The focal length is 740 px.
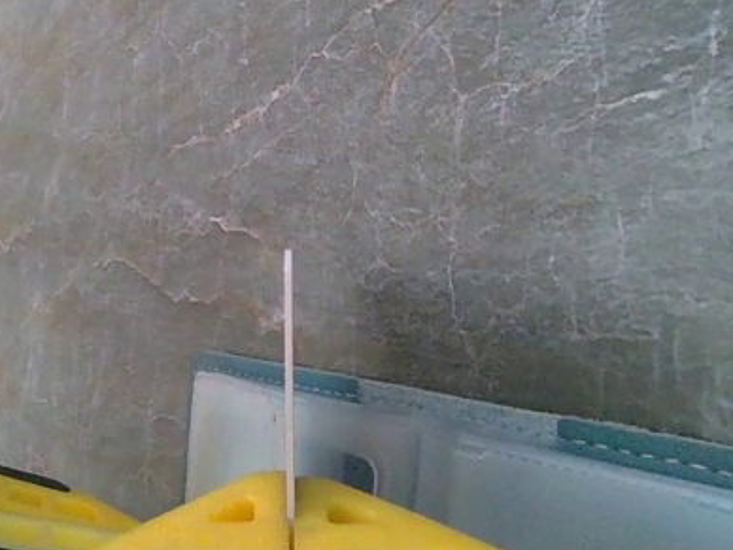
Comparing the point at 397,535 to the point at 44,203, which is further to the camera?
the point at 44,203

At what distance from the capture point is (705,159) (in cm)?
10.1

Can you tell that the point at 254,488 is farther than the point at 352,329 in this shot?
No

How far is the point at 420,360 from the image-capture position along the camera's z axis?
0.133 metres

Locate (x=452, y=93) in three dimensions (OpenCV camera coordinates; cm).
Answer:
(1.5, -3.3, 13.4)

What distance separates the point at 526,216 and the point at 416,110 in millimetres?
33

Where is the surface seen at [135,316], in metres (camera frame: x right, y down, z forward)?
(-0.068, 0.012, 0.213)

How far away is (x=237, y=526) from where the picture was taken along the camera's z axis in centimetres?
7.7

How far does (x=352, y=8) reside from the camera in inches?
6.16

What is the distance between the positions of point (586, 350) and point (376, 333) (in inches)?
1.68

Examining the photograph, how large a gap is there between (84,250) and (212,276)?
0.084 meters

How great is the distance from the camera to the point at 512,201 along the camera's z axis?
122mm

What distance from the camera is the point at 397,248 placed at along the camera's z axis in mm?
140

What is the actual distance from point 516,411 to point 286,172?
0.078 m

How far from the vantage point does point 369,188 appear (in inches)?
5.80

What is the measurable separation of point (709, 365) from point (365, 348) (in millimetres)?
62

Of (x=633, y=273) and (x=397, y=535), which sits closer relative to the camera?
(x=397, y=535)

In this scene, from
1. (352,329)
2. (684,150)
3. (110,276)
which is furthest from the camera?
(110,276)

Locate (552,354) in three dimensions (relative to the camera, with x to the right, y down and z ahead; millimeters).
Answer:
(28, 12, 115)

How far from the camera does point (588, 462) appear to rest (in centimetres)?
10.9

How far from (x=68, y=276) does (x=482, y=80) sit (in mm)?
180

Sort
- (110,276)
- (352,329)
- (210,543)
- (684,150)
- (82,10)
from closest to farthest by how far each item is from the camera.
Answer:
(210,543)
(684,150)
(352,329)
(110,276)
(82,10)

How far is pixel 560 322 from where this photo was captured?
11.4 centimetres
